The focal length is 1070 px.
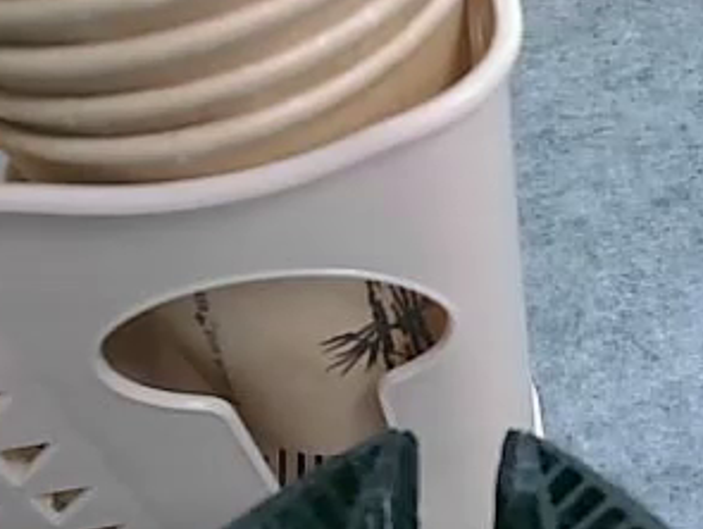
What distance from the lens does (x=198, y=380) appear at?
17.6cm

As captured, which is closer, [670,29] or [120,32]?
[120,32]

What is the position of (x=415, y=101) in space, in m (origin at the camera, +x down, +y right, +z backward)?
(-0.020, 0.008, -0.131)

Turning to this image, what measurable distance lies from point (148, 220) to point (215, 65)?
0.02m

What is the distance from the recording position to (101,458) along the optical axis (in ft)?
0.59

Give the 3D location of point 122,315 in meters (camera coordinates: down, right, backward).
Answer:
(0.007, -0.030, -0.148)

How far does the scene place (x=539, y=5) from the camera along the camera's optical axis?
407mm

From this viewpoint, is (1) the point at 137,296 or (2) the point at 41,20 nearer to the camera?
(2) the point at 41,20

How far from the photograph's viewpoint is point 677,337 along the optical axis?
287 mm

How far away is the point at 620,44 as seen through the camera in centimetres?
38.2

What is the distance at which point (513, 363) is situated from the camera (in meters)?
0.17

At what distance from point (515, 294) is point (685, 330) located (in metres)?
0.14

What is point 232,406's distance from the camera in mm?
178

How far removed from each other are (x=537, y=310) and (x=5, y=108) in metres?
0.20

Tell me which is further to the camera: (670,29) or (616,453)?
(670,29)

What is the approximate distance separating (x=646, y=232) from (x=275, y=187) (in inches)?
8.40

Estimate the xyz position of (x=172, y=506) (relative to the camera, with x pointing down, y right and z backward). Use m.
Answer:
(0.042, -0.031, -0.195)

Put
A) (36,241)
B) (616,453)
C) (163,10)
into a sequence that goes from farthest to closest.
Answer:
(616,453) > (36,241) > (163,10)

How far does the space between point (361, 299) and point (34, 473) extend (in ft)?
0.22

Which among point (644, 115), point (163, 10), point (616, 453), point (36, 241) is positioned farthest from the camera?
point (644, 115)

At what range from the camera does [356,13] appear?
11.9cm

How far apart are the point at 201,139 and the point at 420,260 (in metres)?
0.03

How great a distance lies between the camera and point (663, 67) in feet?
1.21
